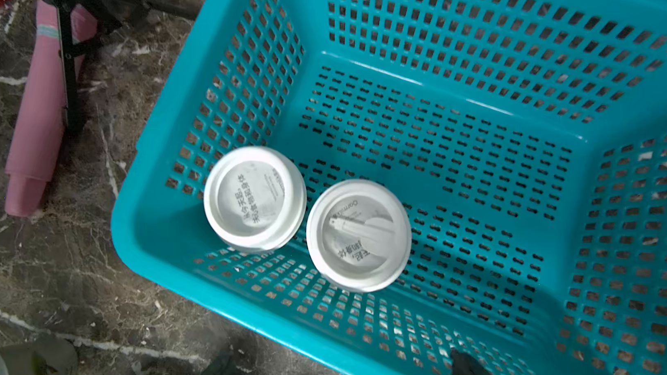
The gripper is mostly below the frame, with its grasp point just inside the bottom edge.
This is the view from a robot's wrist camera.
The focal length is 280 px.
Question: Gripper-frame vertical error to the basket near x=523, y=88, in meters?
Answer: up by 0.067

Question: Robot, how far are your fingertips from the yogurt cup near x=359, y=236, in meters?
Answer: 0.099

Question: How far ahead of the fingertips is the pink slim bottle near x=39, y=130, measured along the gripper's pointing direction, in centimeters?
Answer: 20.9

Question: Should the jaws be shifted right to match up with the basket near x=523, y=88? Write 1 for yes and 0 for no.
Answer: 1

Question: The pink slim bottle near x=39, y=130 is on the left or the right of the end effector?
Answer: left

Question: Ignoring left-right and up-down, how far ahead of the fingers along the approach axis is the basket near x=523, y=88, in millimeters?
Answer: 198

